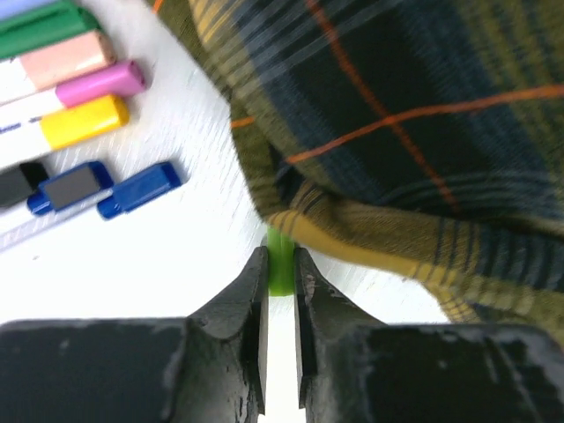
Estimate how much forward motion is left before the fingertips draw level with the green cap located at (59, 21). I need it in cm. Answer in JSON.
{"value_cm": 4.9}
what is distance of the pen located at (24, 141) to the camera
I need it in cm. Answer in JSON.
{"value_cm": 12.9}
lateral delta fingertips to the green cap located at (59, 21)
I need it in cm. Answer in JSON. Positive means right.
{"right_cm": -7.8}
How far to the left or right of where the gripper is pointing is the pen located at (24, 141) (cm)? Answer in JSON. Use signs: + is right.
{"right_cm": -9.8}
